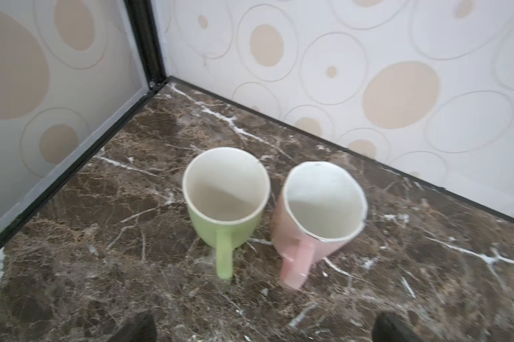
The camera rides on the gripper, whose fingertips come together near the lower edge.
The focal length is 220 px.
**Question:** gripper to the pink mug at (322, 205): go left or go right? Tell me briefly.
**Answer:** Right.

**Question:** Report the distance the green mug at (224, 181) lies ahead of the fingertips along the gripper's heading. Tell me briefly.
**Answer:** Approximately 17.9 centimeters.

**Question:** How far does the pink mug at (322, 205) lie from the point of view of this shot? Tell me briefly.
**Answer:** 25.9 centimeters, roughly.

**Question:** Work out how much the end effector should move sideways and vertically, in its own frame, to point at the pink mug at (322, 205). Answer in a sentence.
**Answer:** It's 7.2 centimeters to the right and 3.4 centimeters down in the gripper's frame.

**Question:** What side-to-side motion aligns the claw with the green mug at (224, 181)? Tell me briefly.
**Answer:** Close to 4.1 centimeters to the left.

